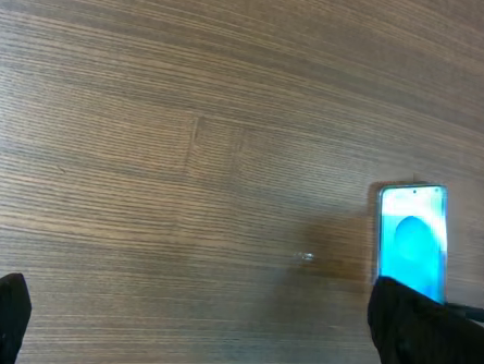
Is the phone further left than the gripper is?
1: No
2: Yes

1

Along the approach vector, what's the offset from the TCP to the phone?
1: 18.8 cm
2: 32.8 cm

1

